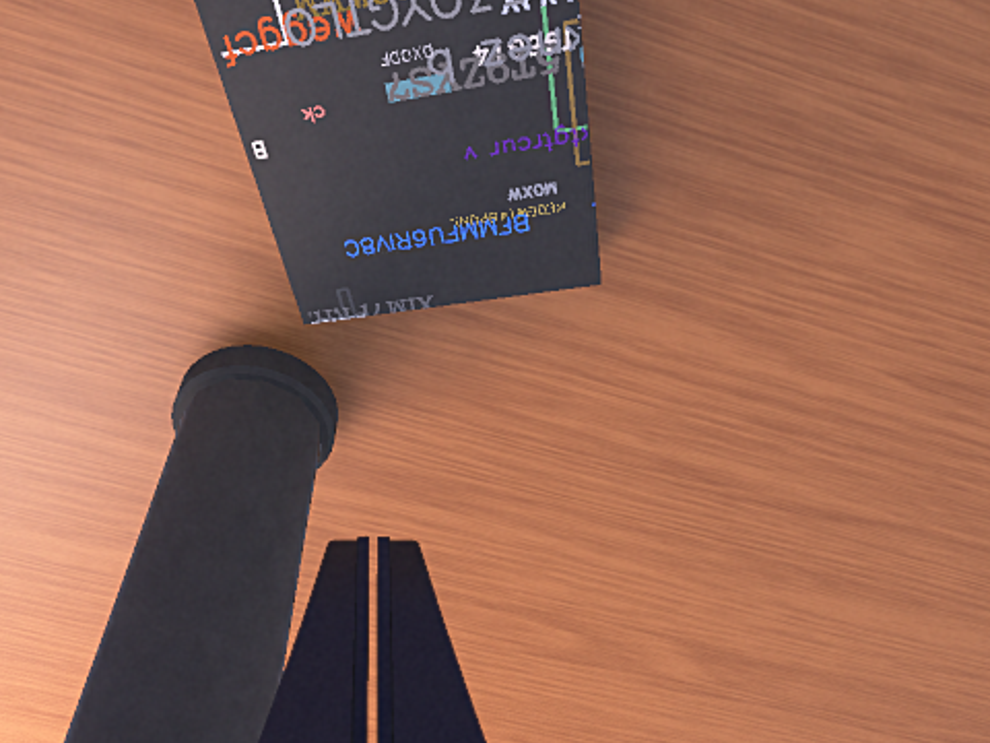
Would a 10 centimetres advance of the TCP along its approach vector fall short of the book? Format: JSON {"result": true}
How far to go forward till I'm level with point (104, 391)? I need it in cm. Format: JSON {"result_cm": 35.8}
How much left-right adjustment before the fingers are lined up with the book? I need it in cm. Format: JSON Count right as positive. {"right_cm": 1.0}
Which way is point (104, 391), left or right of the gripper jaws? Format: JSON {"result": "left"}
